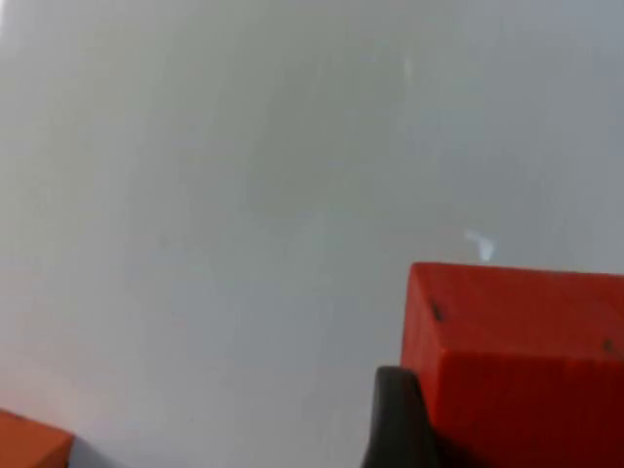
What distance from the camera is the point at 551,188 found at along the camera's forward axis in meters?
0.24

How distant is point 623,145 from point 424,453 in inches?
7.66

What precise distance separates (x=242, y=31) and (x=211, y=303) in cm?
11.2

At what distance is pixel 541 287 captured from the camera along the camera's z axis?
0.372 ft

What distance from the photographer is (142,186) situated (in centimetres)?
25.0

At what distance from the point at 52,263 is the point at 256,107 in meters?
0.11

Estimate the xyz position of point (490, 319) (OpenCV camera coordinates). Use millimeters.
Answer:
(31, 12, 102)

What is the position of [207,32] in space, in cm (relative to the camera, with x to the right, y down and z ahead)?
(-4.2, -8.8, 24.1)

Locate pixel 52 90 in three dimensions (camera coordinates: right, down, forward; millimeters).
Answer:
(-107, -67, 249)

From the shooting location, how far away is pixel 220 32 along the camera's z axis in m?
0.24

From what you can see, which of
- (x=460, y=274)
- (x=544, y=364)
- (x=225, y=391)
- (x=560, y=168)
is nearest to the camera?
(x=544, y=364)

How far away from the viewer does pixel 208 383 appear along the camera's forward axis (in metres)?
0.26

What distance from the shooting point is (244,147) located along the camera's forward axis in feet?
0.80

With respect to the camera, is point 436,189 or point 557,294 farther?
point 436,189

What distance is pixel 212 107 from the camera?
24.4 centimetres

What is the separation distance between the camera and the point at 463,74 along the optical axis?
23.5 centimetres

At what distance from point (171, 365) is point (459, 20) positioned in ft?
0.60

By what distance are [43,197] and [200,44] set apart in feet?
0.30

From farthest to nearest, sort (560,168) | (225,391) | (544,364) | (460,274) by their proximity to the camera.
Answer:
(225,391) → (560,168) → (460,274) → (544,364)

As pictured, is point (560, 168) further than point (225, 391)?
No

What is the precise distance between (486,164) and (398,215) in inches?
1.57

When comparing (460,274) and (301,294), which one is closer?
(460,274)

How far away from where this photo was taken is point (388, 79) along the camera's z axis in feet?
0.78
